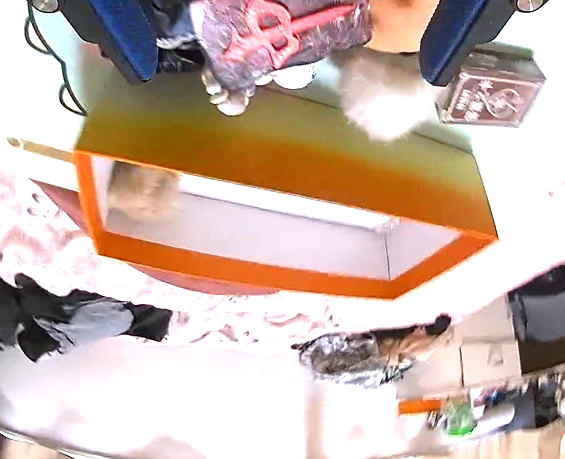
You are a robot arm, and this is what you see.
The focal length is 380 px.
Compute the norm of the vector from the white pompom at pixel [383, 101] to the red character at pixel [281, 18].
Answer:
2.5 in.
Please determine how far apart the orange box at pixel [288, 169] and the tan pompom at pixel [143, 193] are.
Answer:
4.2 in.
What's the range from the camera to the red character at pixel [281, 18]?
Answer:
3.9 in.
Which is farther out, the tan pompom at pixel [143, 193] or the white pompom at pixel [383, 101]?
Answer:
The tan pompom.
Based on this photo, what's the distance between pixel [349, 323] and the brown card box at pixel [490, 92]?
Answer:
46.7 in.
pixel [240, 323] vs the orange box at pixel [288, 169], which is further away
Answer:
Pixel [240, 323].
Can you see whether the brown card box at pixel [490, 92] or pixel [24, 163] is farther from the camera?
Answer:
Pixel [24, 163].
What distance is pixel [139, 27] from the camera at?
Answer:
3.4 in.
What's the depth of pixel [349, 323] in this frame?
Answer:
50.0 in.
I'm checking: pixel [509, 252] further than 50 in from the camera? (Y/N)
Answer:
N.
